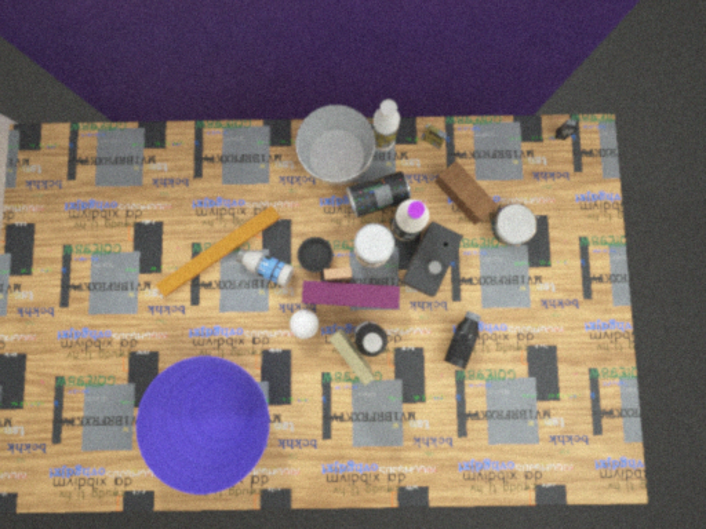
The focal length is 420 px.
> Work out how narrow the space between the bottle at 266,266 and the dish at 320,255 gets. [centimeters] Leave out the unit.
1.3
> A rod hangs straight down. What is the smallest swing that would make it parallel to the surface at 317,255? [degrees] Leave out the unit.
90
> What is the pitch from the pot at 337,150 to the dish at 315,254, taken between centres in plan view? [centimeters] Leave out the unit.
22.0
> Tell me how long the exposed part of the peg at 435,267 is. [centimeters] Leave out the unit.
1.9
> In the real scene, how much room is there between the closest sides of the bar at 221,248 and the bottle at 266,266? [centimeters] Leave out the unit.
1.5
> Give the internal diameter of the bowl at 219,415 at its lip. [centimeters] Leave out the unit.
23.0
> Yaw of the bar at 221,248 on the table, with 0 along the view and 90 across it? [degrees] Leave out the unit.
57
